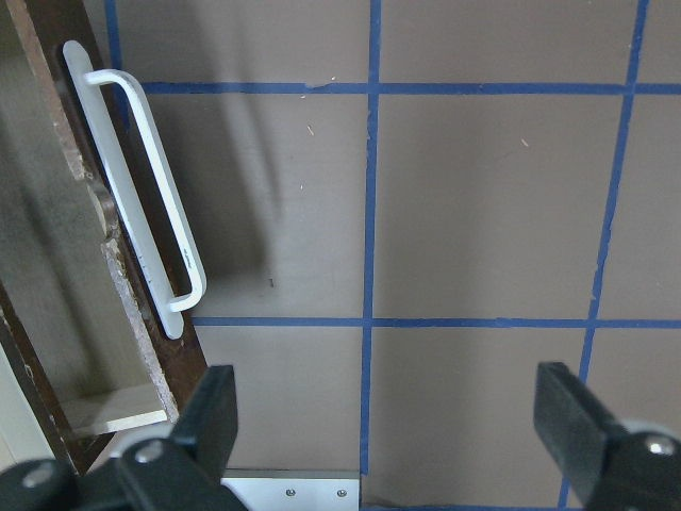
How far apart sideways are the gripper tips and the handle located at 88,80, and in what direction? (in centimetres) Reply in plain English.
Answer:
The horizontal offset in the image from the tool tip to the handle located at 88,80 is 18.0 centimetres to the left.
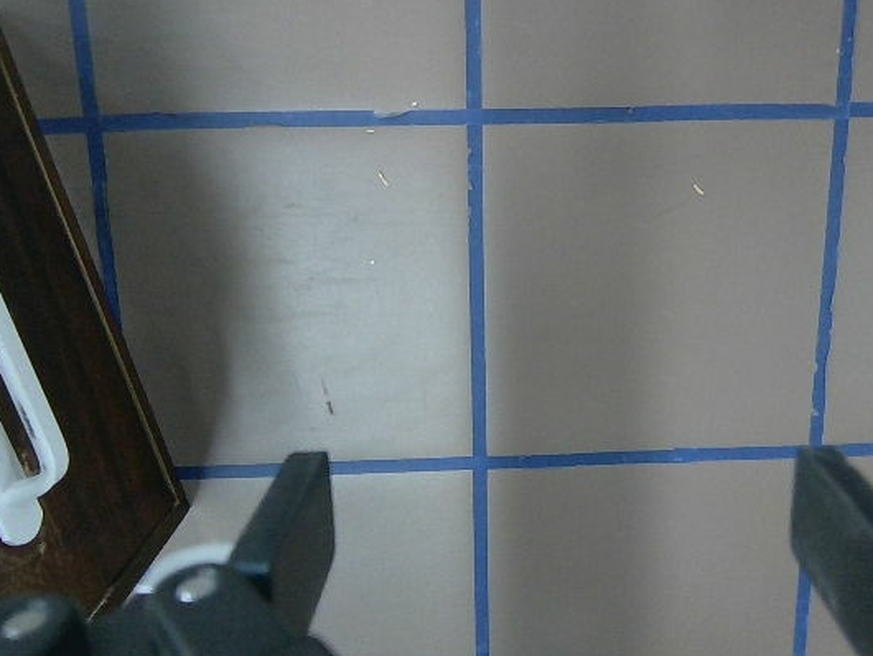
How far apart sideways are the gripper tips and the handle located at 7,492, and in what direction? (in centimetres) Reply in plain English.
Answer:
The horizontal offset in the image from the tool tip to the handle located at 7,492 is 24.3 centimetres to the left.
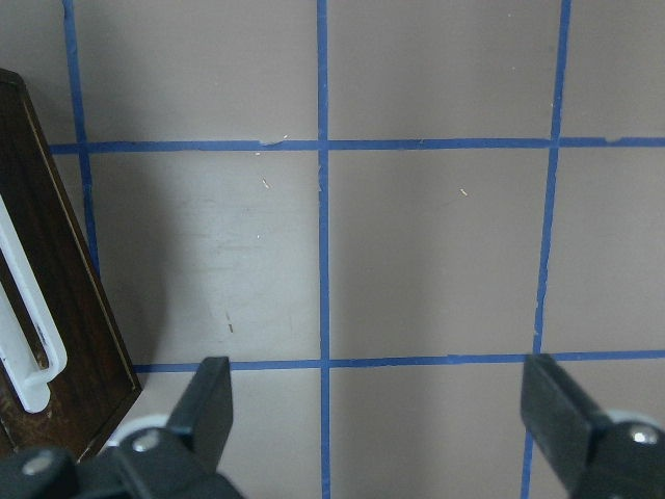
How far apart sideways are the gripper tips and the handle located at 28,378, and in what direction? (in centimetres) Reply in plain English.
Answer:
The horizontal offset in the image from the tool tip to the handle located at 28,378 is 24.2 centimetres to the left.
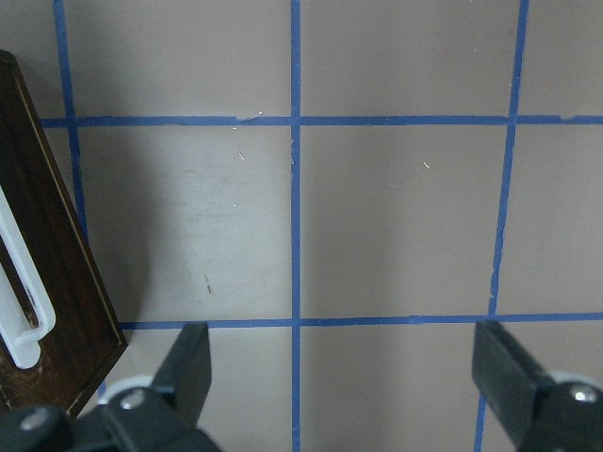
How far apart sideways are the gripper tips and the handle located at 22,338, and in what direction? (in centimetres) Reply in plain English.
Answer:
The horizontal offset in the image from the tool tip to the handle located at 22,338 is 23.9 centimetres to the left.
